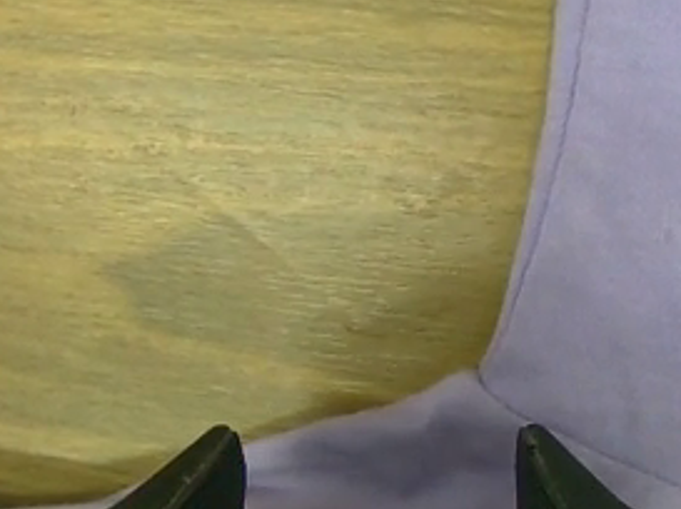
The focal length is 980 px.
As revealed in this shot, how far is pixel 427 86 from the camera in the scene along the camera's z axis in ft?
0.528

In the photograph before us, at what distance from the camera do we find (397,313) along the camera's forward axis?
0.165 metres

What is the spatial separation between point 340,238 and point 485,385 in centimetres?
3.5

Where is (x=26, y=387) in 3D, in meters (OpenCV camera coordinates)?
(-0.058, 0.025, 0.185)

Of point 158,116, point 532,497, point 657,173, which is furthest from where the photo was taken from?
point 158,116

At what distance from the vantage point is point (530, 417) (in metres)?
0.160

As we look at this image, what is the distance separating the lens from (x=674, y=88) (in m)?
0.151

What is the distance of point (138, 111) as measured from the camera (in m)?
0.174

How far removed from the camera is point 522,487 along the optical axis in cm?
14.0

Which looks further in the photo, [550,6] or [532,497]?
[550,6]

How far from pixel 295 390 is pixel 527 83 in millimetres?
65

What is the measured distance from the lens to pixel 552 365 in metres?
0.159

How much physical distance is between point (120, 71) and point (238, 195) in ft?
0.098

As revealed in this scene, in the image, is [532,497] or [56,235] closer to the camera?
[532,497]

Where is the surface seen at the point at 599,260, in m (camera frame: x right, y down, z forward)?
(0.042, 0.001, 0.155)

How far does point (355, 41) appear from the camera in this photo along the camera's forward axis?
6.43 inches

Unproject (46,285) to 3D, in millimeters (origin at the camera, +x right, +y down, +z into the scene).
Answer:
(-53, 6, 182)

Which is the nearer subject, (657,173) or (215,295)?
(657,173)

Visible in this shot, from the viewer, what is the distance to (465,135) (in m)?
0.160

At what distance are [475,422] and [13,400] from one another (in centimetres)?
8.6

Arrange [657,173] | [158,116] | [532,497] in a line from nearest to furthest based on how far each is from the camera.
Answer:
[532,497], [657,173], [158,116]

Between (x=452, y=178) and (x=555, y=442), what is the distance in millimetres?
49

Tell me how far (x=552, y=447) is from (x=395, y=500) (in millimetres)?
44
